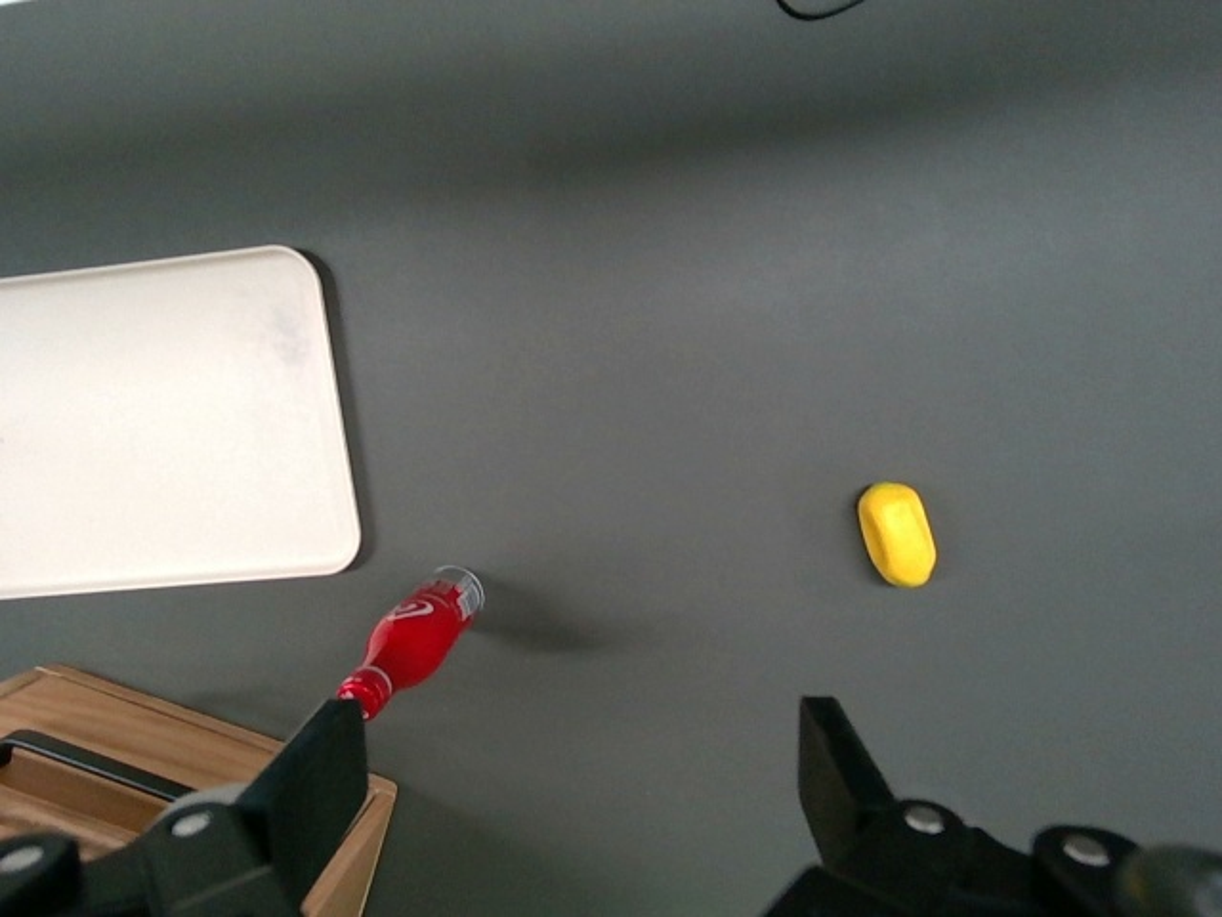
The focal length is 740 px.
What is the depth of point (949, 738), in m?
0.596
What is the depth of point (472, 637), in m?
0.613
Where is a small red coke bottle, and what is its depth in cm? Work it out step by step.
Location: (417, 631)
Endpoints: (383, 617), (439, 663)
Span in pixels = sqrt((439 - 383)^2 + (663 - 617)^2) = 72 px
Physical span ≈ 5.0 cm
Depth = focal length * physical span / span in pixels = 740 * 5.0 / 72 = 51.4 cm
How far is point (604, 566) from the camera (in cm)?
59.5
